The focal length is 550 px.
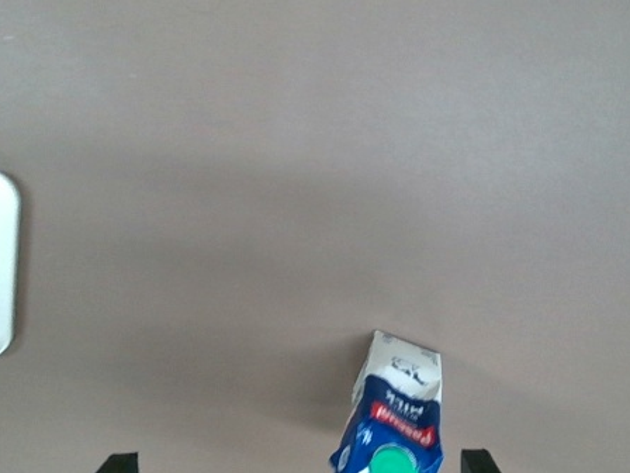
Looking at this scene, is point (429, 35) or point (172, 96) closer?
point (429, 35)

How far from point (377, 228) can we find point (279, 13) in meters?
0.236

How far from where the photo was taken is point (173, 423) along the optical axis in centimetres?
63.7

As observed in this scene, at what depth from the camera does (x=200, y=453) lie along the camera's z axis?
0.639 meters

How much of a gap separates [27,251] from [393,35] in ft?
1.517

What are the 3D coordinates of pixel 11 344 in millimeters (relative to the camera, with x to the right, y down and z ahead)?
(-357, 127, 647)

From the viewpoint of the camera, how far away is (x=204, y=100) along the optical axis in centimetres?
57.3

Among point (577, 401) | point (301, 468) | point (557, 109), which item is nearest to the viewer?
point (557, 109)

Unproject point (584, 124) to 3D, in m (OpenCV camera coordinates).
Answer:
(0.264, -0.110, 0.527)

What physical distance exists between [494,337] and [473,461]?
451mm

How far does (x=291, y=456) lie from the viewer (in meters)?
0.625

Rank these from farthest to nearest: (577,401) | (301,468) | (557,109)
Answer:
1. (301,468)
2. (577,401)
3. (557,109)

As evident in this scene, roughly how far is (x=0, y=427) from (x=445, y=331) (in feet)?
1.802

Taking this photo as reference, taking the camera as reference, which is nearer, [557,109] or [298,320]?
[557,109]

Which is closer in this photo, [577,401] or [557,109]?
[557,109]

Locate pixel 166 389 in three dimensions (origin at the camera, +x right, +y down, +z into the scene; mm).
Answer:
(-172, 178, 631)

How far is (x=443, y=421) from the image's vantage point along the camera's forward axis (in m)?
0.595

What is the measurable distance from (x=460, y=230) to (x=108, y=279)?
0.390 meters

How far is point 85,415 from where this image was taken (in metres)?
0.650

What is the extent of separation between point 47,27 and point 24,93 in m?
0.073

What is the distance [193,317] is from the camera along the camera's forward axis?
2.008ft

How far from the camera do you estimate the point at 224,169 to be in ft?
1.906

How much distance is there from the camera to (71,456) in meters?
0.662
